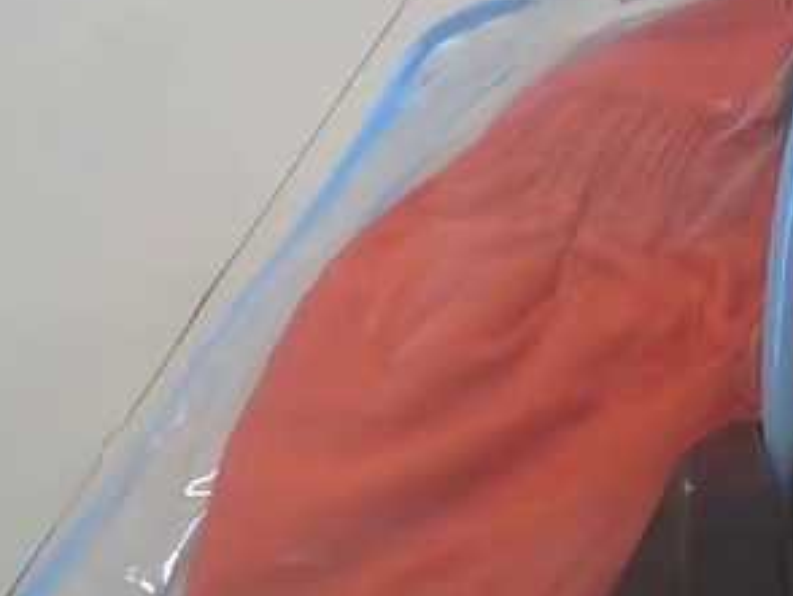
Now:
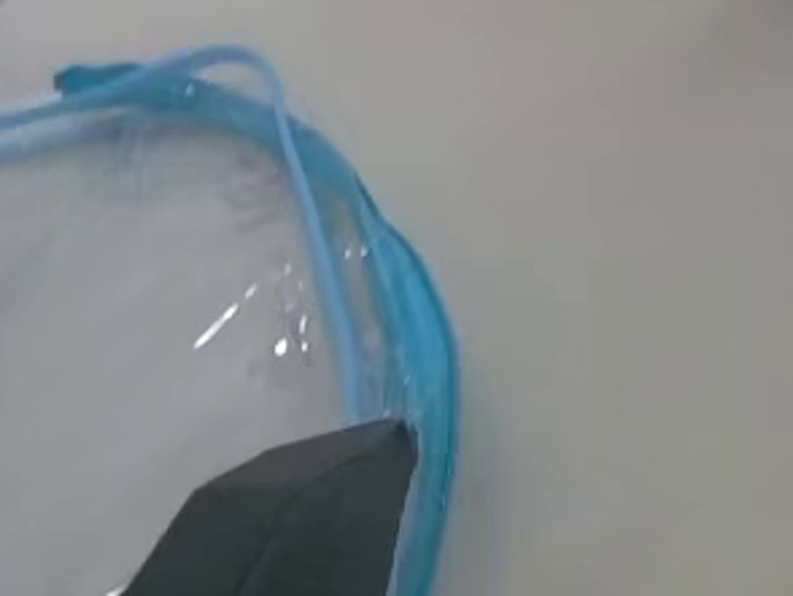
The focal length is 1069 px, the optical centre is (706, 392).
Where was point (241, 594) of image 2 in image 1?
on the gripper
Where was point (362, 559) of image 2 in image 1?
on the gripper
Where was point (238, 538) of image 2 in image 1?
on the gripper
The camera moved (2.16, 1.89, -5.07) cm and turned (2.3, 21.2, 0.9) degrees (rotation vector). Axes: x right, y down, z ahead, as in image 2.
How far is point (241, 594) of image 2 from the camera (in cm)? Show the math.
Same point in image 1: it moves with the camera, so can't triangulate
Estimated depth: about 6.5 cm
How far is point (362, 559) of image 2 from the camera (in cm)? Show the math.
Same point in image 1: it moves with the camera, so can't triangulate
Estimated depth: about 8.7 cm
